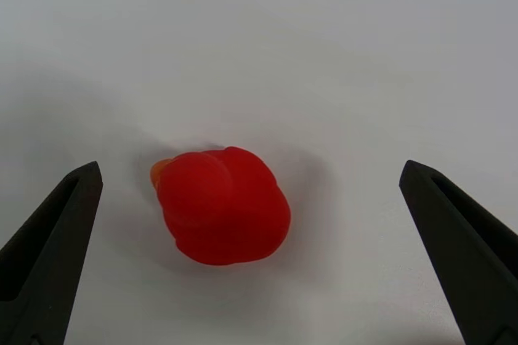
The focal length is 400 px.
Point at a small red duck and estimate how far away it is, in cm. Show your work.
Position in the image: (223, 208)
Edges: (205, 150), (243, 262)
Size in pixels = sqrt((243 - 205)^2 + (262 - 150)^2) = 118 px
Real size ≈ 4.4 cm
Distance = focal length * real size / size in pixels = 400 * 4.4 / 118 = 14.9 cm
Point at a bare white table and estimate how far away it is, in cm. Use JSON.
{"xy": [380, 57], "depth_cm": 17.7}
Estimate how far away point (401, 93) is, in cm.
17.3
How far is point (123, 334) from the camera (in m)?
0.171
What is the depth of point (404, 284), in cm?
16.0
